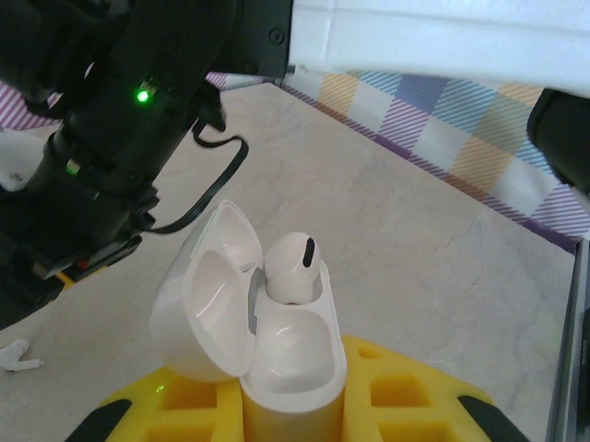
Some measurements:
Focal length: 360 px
Query: I want to know how far the lid near (207, 313) is from the camera. Measure in millimeters.
Result: I'd estimate 70 mm.
Query: please estimate depth for the white charging case near (290, 360)
Measure in millimeters.
Result: I'd estimate 72 mm.
Query: Depth to pixel (248, 179), please. Measure in millimeters.
Result: Looks like 542 mm.
Query: Checking: how far is the white earbud near (17, 354) from my camera right now (millimeters)?
Result: It's roughly 278 mm from the lens.
Query: Checking: how far is pixel (248, 179) from the white charging case near (290, 360) (millimeters)?
Result: It's about 483 mm.
Query: Can you tell me which is farther away, pixel (504, 75) or pixel (575, 296)?
Result: Pixel (575, 296), I'd say.
Query: Determine the additional camera distance of pixel (168, 206) over pixel (239, 28). Measure in millimeters.
Result: By about 312 mm.
Query: How distant is the white earbud near (17, 354) from the lid near (207, 313) (millimeters)?
Result: Around 299 mm, point to point.
